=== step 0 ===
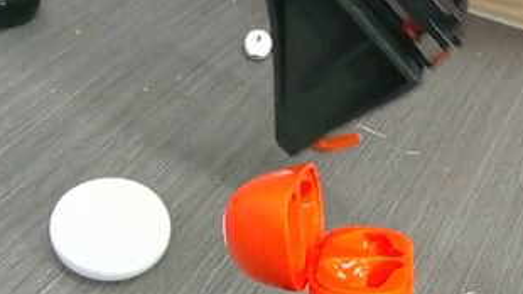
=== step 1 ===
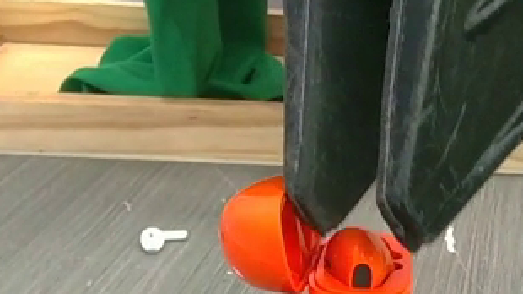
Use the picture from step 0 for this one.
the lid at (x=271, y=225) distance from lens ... 125 mm
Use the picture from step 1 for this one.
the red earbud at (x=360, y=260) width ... 13 mm
